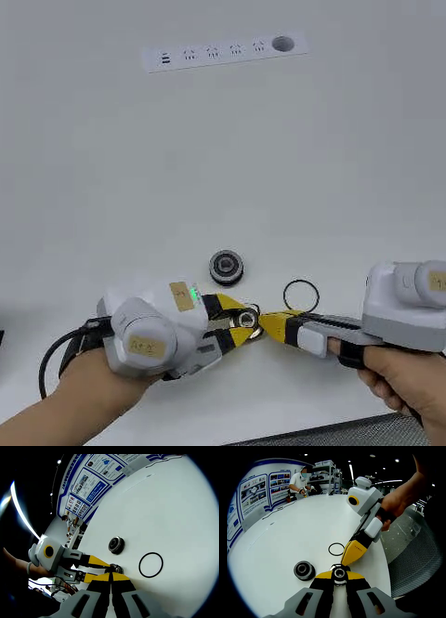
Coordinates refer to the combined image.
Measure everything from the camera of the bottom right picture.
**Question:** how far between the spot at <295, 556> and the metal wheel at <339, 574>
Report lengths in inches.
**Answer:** The distance is about 4.8 inches.

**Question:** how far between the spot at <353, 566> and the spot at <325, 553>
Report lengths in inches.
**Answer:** The distance is about 3.1 inches.

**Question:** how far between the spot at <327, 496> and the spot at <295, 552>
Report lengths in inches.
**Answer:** The distance is about 44.6 inches.

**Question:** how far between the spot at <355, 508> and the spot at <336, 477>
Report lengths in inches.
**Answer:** The distance is about 138.2 inches.

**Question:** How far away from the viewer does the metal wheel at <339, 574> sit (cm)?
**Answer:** About 12.5 centimeters.

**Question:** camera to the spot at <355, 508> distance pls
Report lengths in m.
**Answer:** Estimated at 0.163 meters.

